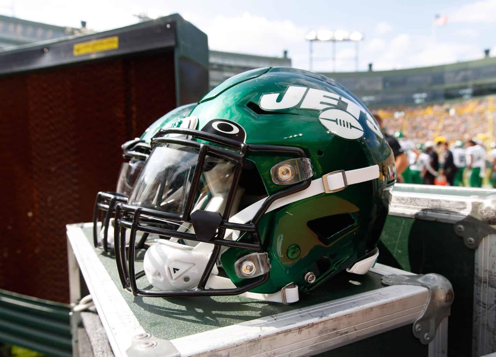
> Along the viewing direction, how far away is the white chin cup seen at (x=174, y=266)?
Approx. 586 mm.
